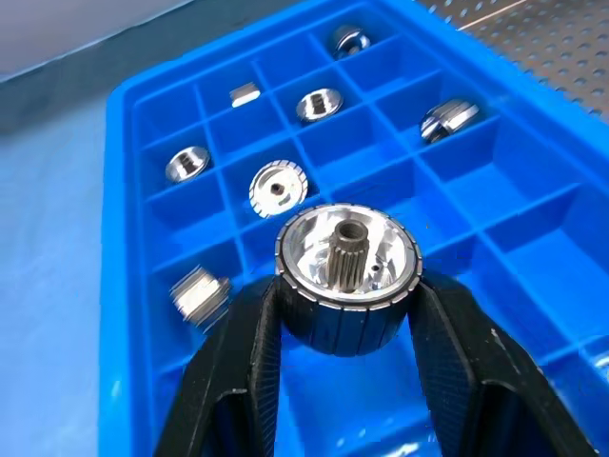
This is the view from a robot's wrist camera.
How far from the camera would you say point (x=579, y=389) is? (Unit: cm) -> ~13.5 cm
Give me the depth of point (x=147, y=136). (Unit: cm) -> ~27.2 cm
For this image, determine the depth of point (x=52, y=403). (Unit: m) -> ~0.210 m
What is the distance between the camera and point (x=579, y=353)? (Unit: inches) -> ~5.1 in
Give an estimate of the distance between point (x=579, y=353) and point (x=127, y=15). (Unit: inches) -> ~24.3 in
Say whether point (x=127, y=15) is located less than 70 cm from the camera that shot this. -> Yes
